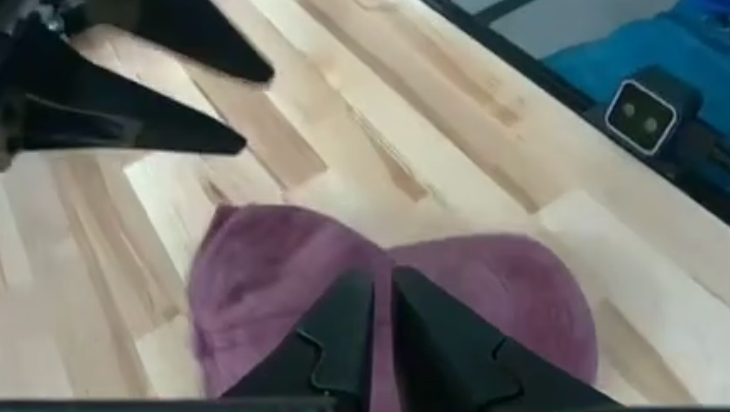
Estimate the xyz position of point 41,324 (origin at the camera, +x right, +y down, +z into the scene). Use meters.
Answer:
(-0.216, 0.079, 0.354)

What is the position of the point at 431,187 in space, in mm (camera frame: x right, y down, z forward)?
(47, -14, 403)

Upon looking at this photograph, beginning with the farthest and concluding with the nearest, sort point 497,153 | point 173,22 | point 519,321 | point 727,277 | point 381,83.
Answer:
point 381,83 > point 497,153 > point 727,277 > point 519,321 > point 173,22

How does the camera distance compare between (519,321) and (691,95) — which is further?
(691,95)

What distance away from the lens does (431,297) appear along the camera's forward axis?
89 millimetres

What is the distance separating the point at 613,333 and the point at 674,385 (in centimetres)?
4.0

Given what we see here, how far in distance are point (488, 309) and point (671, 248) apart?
0.154 meters

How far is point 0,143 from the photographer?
0.161m

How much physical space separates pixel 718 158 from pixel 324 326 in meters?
0.379

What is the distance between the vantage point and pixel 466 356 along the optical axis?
2.73 inches

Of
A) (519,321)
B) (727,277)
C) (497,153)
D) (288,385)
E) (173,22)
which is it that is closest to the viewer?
(288,385)

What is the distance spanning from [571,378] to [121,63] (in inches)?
21.12

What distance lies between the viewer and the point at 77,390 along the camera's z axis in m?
0.327

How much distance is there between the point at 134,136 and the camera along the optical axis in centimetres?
17.8

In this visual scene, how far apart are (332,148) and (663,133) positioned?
0.767 ft

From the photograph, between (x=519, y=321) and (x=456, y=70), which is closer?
(x=519, y=321)

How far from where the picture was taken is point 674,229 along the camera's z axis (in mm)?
372

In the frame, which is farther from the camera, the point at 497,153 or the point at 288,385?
the point at 497,153

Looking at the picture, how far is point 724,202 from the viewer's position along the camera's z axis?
0.376 meters

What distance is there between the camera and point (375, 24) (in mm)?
519

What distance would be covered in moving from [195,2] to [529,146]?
29.8cm

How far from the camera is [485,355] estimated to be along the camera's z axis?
7.0cm

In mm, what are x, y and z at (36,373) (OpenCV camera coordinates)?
(-207, 105, 335)
